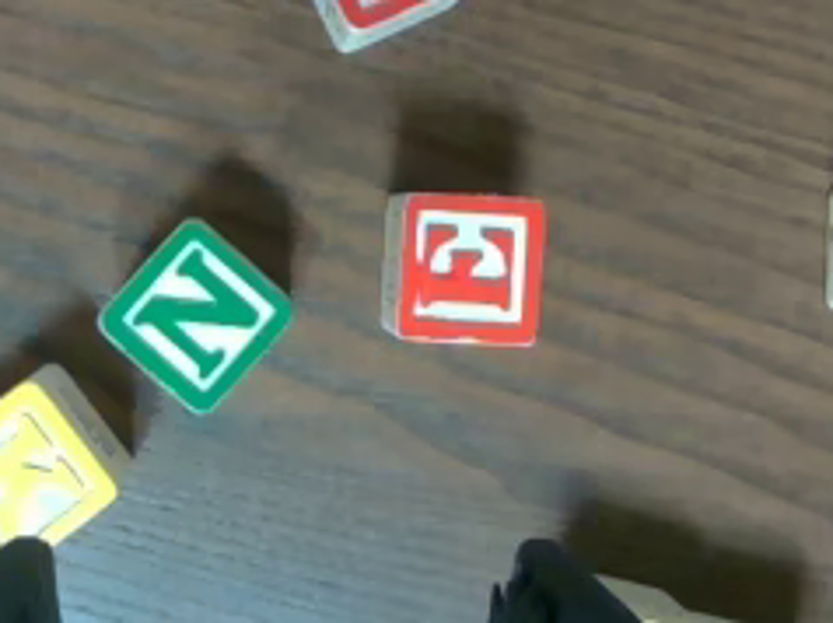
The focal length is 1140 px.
A grasp on the red-faced block near (467, 239) requires a jaw opening of about 3 centimetres.
From the lens, the red-faced block near (467, 239) is about 23 centimetres away.
